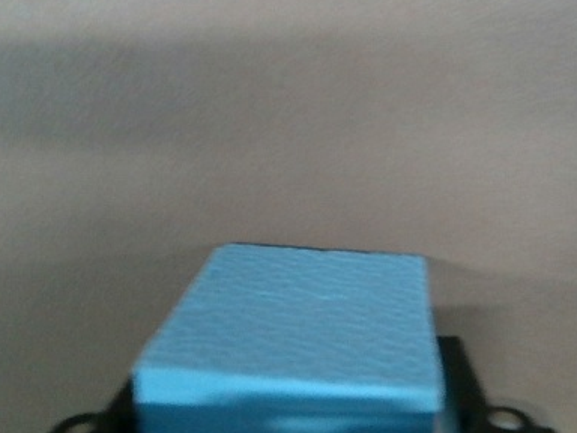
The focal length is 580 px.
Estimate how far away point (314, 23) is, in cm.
15.5
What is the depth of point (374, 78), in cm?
15.8
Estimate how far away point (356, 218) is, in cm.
16.8
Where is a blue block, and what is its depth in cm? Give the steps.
Pixel: (289, 388)
Endpoints: (132, 376), (441, 376)
Size in pixels = 441 - 132 = 309 px
Real size ~ 6.1 cm
Depth = focal length * real size / size in pixels = 580 * 6.1 / 309 = 11.4 cm
